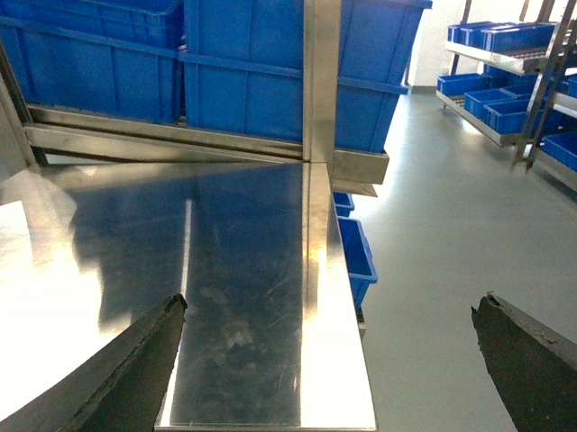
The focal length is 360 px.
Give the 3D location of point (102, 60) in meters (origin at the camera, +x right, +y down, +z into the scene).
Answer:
(-0.420, -0.360, 0.787)

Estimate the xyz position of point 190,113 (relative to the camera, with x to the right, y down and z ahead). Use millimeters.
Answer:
(-229, -246, 797)

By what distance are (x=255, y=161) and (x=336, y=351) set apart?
519 millimetres

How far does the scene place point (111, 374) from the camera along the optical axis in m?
0.072

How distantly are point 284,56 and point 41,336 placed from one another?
0.631 metres

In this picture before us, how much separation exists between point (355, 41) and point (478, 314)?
0.729 m

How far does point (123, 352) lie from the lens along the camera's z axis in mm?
78

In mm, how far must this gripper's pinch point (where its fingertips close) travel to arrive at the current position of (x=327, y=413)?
230

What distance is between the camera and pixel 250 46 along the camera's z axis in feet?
2.374

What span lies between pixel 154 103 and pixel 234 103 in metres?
0.202

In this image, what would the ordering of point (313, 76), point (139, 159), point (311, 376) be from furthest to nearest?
point (139, 159) → point (313, 76) → point (311, 376)

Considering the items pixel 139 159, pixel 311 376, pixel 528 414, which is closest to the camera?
pixel 528 414

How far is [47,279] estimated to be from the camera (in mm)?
433

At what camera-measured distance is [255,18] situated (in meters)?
0.697

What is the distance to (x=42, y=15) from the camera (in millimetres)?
746

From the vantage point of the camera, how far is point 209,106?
78.9 centimetres

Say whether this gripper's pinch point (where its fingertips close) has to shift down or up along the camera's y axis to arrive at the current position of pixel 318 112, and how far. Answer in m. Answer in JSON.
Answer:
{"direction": "up", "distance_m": 0.241}

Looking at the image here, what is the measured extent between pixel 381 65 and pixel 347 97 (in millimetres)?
92

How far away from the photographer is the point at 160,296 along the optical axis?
40.8 centimetres

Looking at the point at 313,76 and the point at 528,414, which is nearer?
the point at 528,414

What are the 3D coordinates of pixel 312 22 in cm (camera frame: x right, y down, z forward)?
(3.1, -34.9, 61.7)

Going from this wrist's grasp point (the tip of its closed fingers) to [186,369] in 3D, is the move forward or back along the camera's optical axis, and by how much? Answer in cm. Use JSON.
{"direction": "forward", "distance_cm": 22.5}

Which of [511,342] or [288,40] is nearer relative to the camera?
[511,342]

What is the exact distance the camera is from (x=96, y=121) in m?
0.767

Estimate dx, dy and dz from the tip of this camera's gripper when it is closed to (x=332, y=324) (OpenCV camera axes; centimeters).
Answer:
(3.0, 8.0, 27.2)

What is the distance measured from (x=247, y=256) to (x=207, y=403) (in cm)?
20.7

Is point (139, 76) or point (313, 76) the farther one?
point (139, 76)
